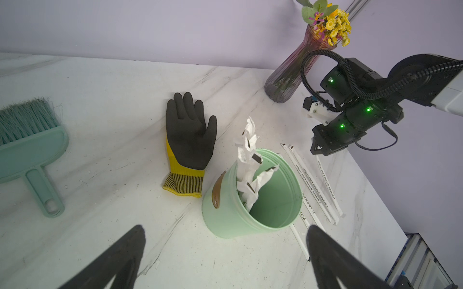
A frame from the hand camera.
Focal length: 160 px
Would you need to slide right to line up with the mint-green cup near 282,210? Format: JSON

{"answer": true}

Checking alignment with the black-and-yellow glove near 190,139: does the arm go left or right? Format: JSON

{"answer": "left"}

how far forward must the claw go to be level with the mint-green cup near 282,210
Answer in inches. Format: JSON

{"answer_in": 4.6}

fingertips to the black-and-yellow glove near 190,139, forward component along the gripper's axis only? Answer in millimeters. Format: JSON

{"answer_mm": 266}

